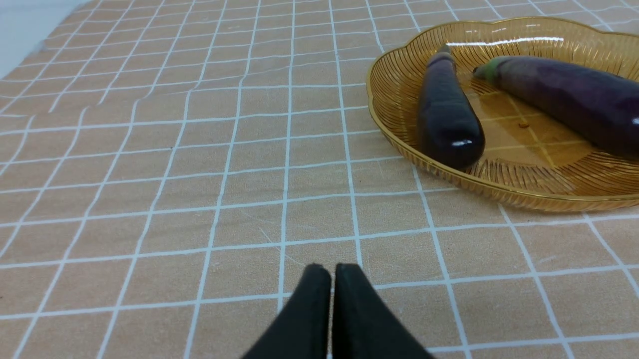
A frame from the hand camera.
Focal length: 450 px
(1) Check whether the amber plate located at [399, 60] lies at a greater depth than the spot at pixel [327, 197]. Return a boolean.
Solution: true
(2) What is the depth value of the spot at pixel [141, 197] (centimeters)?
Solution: 32.9
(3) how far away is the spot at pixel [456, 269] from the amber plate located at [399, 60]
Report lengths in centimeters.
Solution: 20.1
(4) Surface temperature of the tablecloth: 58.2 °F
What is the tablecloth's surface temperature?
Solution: 58.2 °F
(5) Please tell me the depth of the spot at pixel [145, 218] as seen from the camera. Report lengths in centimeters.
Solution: 31.2
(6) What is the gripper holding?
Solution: The gripper isn't holding anything.
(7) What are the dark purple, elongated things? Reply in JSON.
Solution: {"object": "eggplants"}
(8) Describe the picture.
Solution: Two dark purple eggplants lie in a golden-amber dish with a wavy rim on a brownish cloth with a white grid pattern, with dark gripper fingers at the bottom edge.
